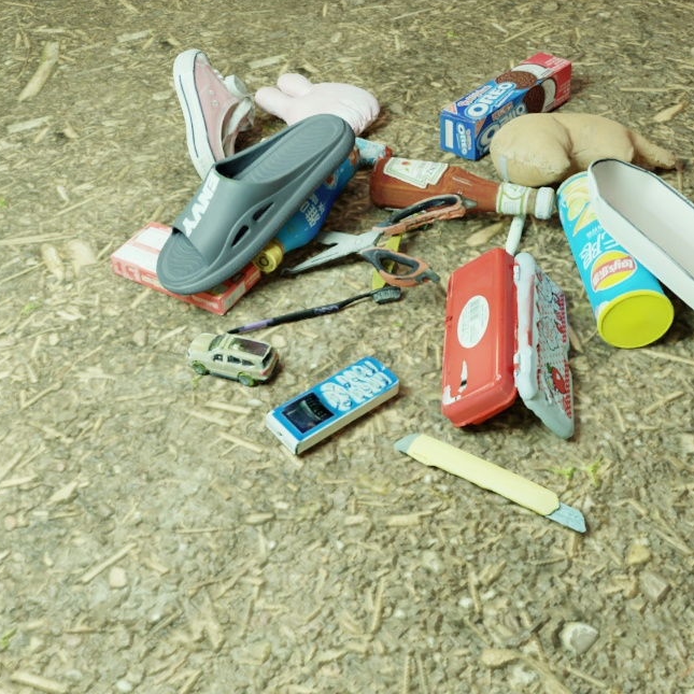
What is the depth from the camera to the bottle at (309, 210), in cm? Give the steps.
Edge pixels: (358, 163), (262, 272)
Actual size across the line of sight ≈ 16.3 cm
Size in the image = √((358 − 262)² + (272 − 163)²) = 145 px
Focal length ≈ 990 px
Distance from the camera = focal length × actual size ÷ size in the image = 990 × 16.3 ÷ 145 = 111.3 cm
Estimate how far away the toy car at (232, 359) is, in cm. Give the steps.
Edge pixels: (188, 346), (275, 366)
Actual size across the line of sight ≈ 8.7 cm
Size in the image = √((275 − 188)² + (366 − 346)²) = 89 px
Distance from the camera = focal length × actual size ÷ size in the image = 990 × 8.7 ÷ 89 = 96.8 cm
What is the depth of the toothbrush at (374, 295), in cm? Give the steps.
Edge pixels: (227, 331), (402, 291)
Actual size across the line of sight ≈ 18.4 cm
Size in the image = √((402 − 227)² + (331 − 291)²) = 180 px
Distance from the camera = focal length × actual size ÷ size in the image = 990 × 18.4 ÷ 180 = 101.2 cm
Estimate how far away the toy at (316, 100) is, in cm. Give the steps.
Edge pixels: (255, 91), (377, 117)
Actual size across the line of sight ≈ 16.2 cm
Size in the image = √((377 − 255)² + (117 − 91)²) = 125 px
Distance from the camera = focal length × actual size ÷ size in the image = 990 × 16.2 ÷ 125 = 128.3 cm
